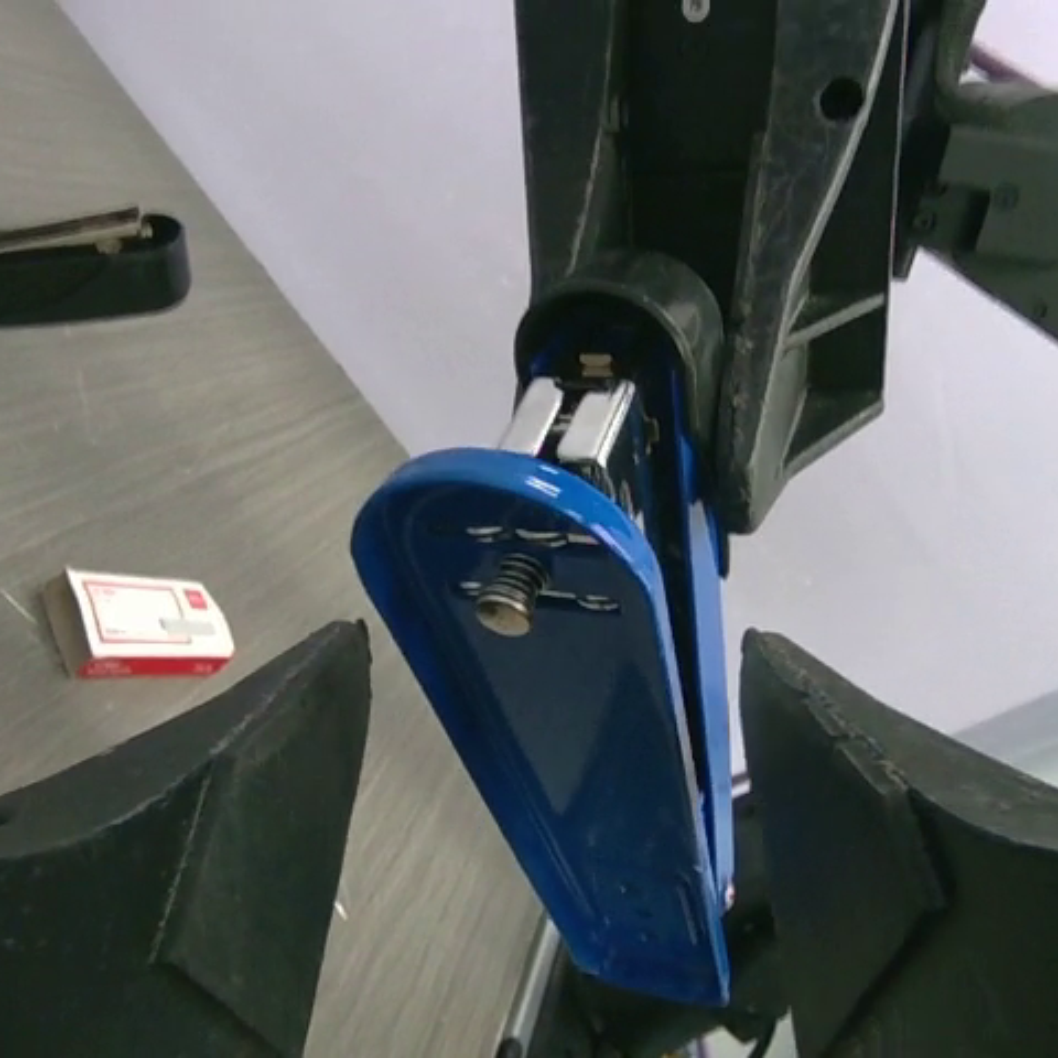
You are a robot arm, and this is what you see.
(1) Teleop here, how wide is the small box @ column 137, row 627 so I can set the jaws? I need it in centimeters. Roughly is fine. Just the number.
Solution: 4
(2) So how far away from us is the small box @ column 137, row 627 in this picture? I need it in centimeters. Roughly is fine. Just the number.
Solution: 36
